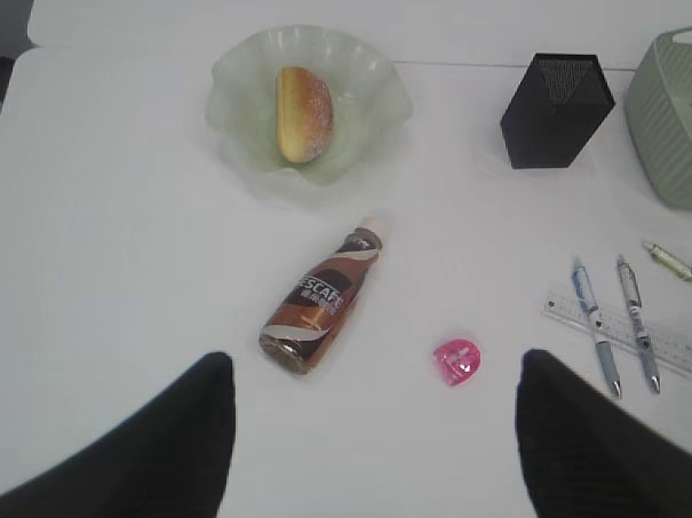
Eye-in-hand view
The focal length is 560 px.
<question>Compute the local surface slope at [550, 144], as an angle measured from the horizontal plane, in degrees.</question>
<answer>90°</answer>
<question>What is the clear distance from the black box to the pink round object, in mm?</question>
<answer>232 millimeters</answer>
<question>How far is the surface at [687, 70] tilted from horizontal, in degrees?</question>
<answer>75°</answer>
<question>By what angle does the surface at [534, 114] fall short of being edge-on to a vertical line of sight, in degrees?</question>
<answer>0°</answer>
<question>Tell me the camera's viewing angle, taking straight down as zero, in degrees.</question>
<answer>27°</answer>
